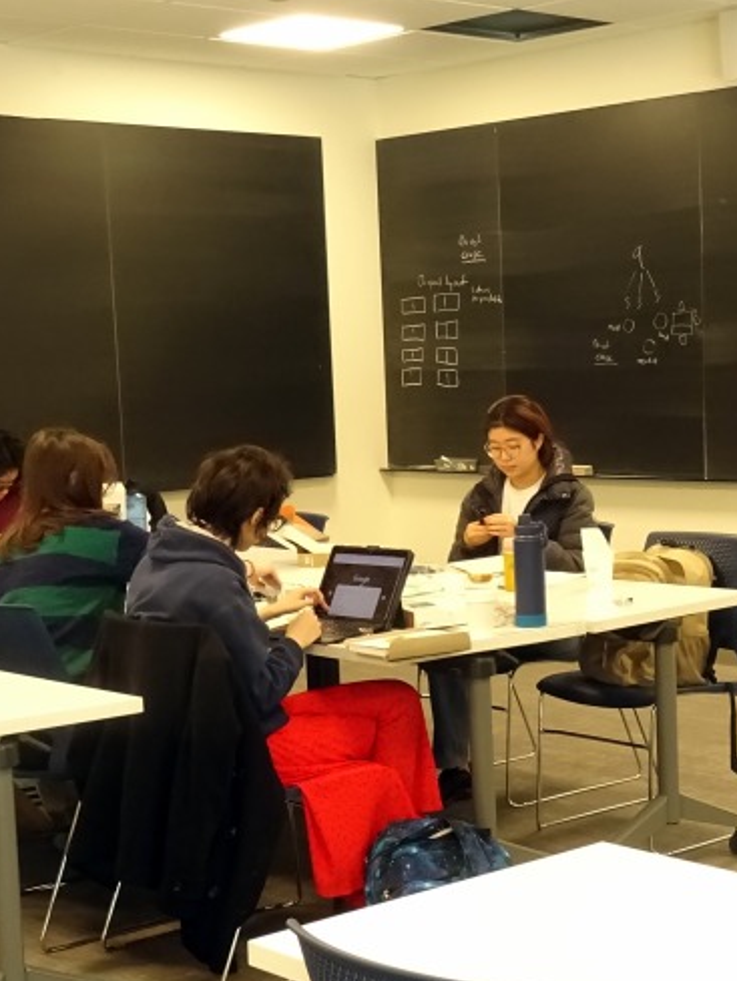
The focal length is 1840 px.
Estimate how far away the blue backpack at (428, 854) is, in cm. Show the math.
Edges: (364, 893), (509, 853)
True span: about 34.5 cm
Span in the image = sqrt((509 - 364)^2 + (893 - 853)^2) = 150 px
Depth = focal length * true span / span in the image = 1840 * 34.5 / 150 = 423.2 cm
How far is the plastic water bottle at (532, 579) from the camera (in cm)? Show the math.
Edges: (529, 520), (530, 628)
True span: about 27.4 cm
Span in the image = sqrt((530 - 529)^2 + (628 - 520)^2) = 108 px
Depth = focal length * true span / span in the image = 1840 * 27.4 / 108 = 466.8 cm
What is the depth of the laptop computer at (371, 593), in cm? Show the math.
Edges: (318, 588), (404, 588)
True span: about 22.5 cm
Span in the image = 404 - 318 = 86 px
Depth = focal length * true span / span in the image = 1840 * 22.5 / 86 = 481.4 cm
